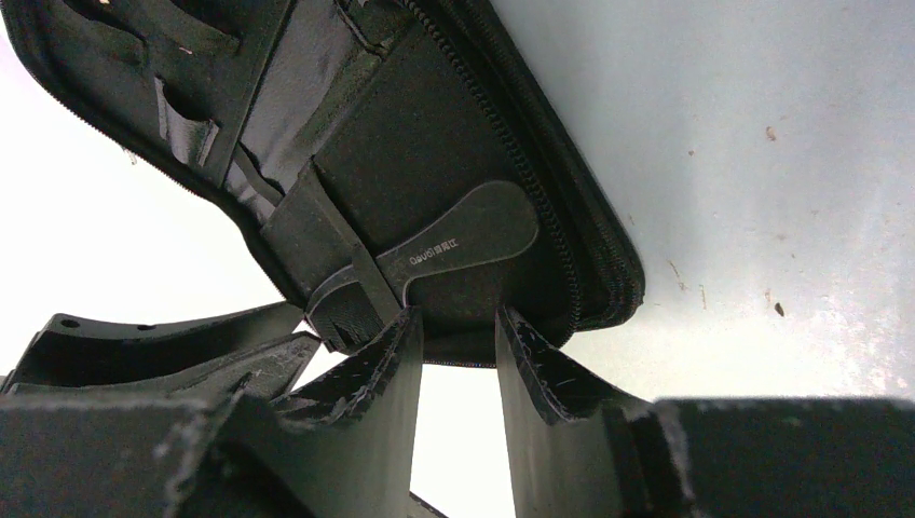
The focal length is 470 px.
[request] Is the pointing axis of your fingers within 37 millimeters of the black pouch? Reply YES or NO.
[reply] NO
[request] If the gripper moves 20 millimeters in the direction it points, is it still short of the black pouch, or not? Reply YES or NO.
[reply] YES
